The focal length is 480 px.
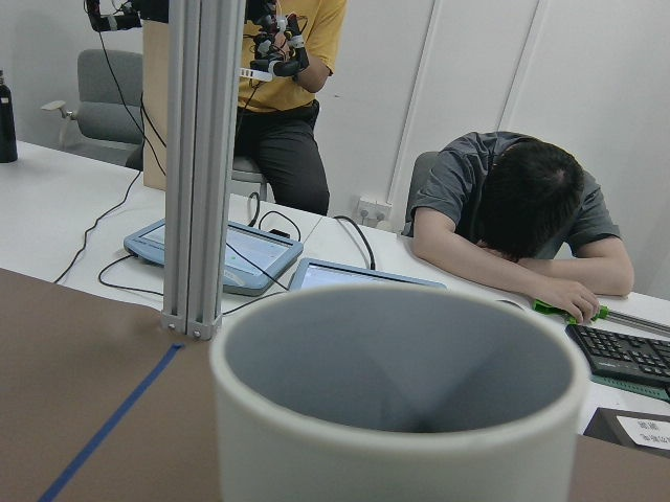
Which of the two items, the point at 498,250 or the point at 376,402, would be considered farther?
the point at 498,250

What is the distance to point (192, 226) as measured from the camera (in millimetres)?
523

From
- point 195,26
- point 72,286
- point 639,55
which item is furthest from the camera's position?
point 639,55

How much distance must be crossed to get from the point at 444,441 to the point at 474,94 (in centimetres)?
234.2

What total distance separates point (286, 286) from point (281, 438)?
0.819m

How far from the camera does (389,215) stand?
8.155 feet

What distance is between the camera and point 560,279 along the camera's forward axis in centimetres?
102.1

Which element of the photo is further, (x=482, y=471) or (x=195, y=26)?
(x=195, y=26)

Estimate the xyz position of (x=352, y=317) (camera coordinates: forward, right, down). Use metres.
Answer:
(0.140, 0.005, 0.020)

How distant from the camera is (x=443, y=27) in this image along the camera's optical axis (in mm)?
2124

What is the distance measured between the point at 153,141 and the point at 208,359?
79.5cm

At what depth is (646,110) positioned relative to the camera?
2101 millimetres

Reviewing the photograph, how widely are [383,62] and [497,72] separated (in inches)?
20.18

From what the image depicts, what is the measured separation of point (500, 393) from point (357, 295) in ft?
0.152

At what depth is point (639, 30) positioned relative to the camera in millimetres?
1990

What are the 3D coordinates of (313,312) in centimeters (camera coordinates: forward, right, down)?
(13.6, -0.6, 1.8)

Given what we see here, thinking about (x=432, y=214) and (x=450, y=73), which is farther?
(x=450, y=73)

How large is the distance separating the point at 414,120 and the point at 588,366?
1.672m

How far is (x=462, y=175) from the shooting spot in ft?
3.902

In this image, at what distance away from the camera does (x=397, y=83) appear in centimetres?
225.8

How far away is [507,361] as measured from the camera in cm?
12.8

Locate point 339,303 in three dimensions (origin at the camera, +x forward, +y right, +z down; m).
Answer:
(0.138, 0.001, 0.015)

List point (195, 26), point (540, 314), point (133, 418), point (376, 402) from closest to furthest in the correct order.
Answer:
point (376, 402)
point (195, 26)
point (133, 418)
point (540, 314)
